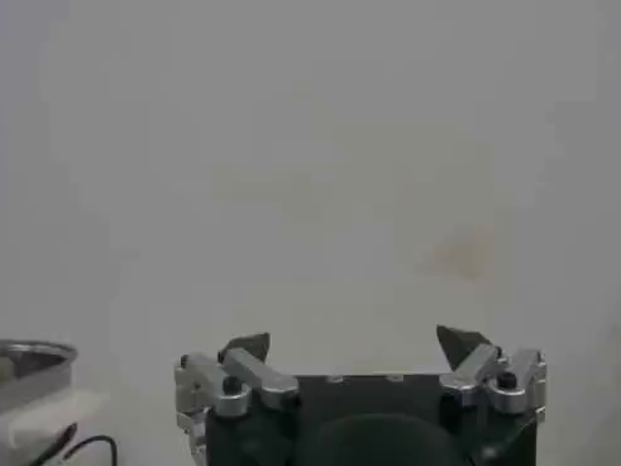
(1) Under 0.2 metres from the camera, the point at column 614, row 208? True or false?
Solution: False.
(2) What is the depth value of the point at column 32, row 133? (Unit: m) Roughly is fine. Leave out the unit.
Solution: 0.69
